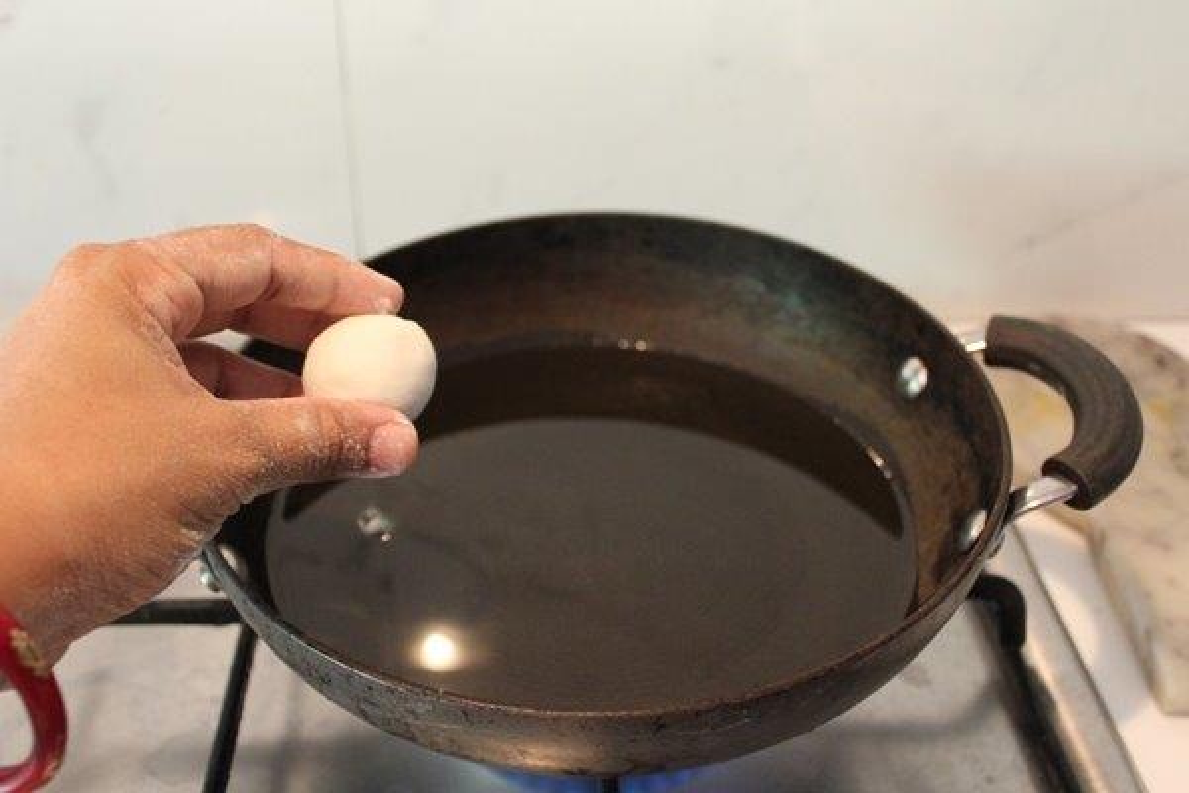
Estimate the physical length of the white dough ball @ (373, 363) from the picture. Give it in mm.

Approx. 40 mm

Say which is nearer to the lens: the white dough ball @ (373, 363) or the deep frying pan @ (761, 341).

The white dough ball

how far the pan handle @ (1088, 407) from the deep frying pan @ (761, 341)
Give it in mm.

Approx. 158 mm

